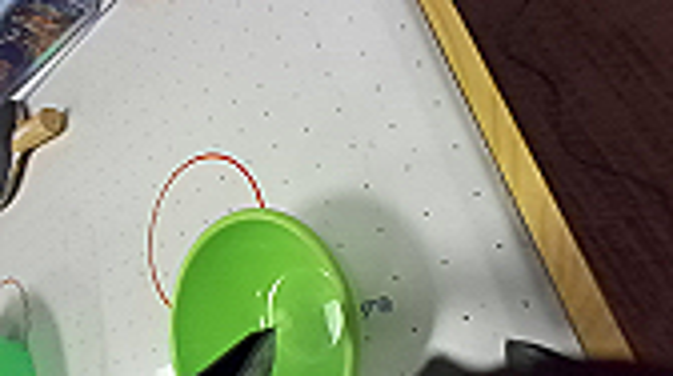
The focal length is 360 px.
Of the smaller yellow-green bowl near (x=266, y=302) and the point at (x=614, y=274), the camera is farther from the point at (x=614, y=274).
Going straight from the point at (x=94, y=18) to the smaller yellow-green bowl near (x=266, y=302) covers 39 cm.
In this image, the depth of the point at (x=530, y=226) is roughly 14 cm.
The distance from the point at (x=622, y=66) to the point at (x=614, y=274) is 44 cm.
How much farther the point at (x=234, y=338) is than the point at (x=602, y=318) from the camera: 7 cm.
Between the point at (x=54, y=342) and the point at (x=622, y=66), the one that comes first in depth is the point at (x=54, y=342).
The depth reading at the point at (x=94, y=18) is 40 cm.
